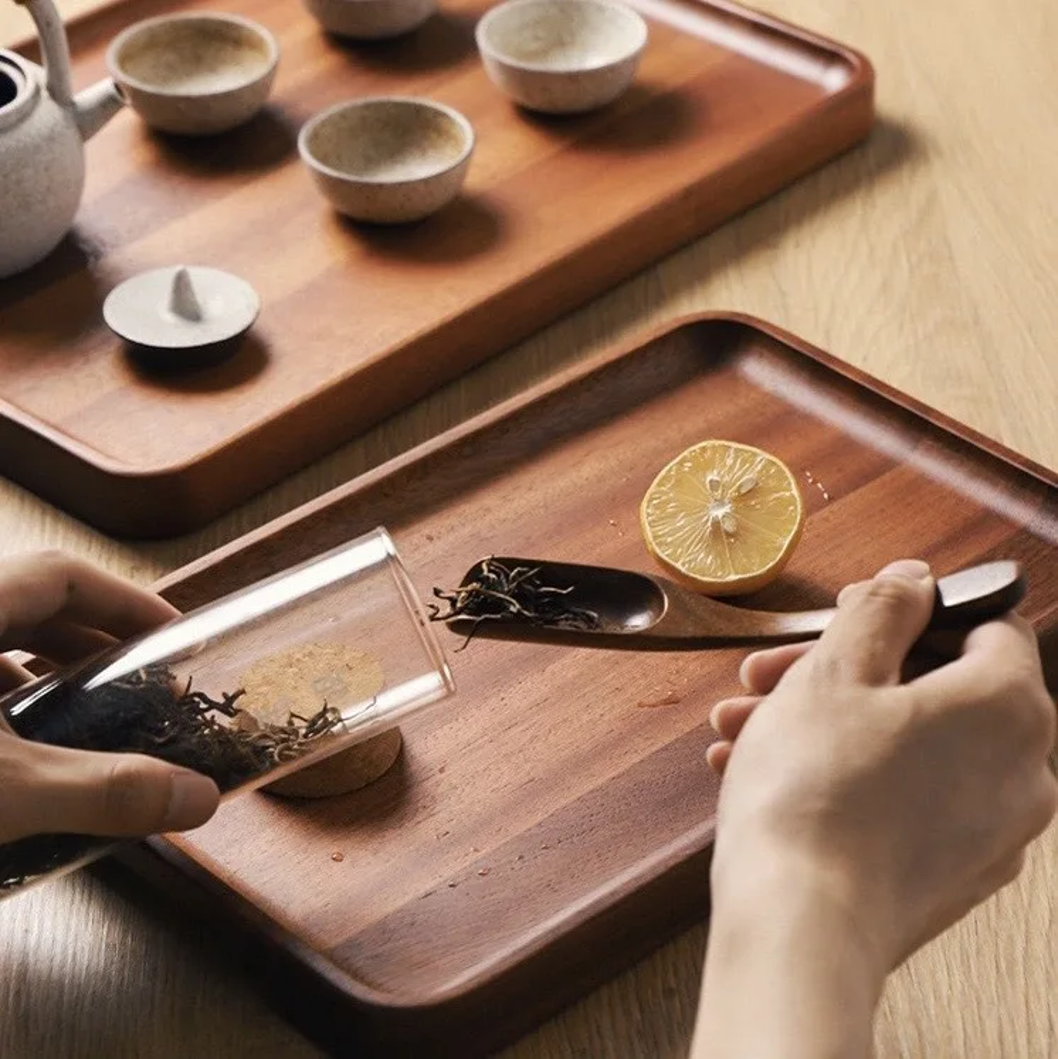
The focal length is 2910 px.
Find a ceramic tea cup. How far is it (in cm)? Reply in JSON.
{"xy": [387, 156], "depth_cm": 115.9}
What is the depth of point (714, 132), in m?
1.170
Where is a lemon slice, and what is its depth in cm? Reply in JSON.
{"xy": [724, 518], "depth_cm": 93.8}
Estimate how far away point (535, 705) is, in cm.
90.0
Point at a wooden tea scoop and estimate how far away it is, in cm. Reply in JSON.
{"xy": [672, 607], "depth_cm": 90.2}
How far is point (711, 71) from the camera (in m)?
1.219
